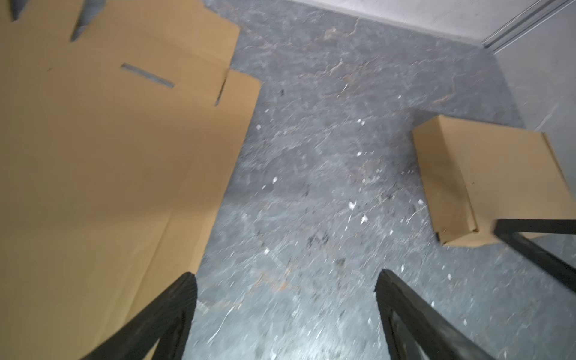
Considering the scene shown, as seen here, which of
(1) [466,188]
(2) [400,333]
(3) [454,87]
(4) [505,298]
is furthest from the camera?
(3) [454,87]

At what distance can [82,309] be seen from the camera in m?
0.171

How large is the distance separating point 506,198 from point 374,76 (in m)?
0.262

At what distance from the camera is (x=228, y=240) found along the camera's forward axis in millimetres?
220

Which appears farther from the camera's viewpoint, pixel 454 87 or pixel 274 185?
pixel 454 87

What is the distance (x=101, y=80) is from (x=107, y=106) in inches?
1.22

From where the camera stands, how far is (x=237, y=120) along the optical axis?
252 mm

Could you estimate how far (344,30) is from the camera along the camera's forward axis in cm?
36.6

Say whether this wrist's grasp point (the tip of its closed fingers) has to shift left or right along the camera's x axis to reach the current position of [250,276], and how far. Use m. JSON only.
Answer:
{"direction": "left", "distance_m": 0.040}

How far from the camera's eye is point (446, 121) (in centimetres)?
31.2

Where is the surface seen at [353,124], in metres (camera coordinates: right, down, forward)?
(0.103, -0.068, 0.315)

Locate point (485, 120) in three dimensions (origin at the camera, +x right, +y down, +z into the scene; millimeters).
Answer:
(419, -98, 427)

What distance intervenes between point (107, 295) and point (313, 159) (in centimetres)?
24.8

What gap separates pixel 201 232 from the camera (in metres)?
0.209

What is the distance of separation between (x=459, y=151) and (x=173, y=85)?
40.2 centimetres

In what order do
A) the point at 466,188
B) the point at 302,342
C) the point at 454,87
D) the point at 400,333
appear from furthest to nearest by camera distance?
1. the point at 454,87
2. the point at 466,188
3. the point at 302,342
4. the point at 400,333

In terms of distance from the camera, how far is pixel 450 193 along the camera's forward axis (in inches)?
11.60

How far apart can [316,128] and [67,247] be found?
28.9cm

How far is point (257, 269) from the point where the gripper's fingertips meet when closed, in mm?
140

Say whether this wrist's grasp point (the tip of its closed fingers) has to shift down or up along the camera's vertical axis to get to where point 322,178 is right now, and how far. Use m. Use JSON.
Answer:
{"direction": "up", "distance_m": 0.041}

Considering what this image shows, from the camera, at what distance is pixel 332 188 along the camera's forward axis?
0.275m

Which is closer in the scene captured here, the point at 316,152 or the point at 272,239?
the point at 272,239

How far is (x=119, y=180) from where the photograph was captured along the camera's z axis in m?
0.203

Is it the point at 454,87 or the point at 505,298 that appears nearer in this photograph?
the point at 505,298

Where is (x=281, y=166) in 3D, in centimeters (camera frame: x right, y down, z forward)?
(-0.8, -0.5, 26.0)

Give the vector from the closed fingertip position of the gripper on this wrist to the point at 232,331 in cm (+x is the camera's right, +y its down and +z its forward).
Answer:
(-5.4, 9.8, 10.5)

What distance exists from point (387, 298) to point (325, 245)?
0.564 ft
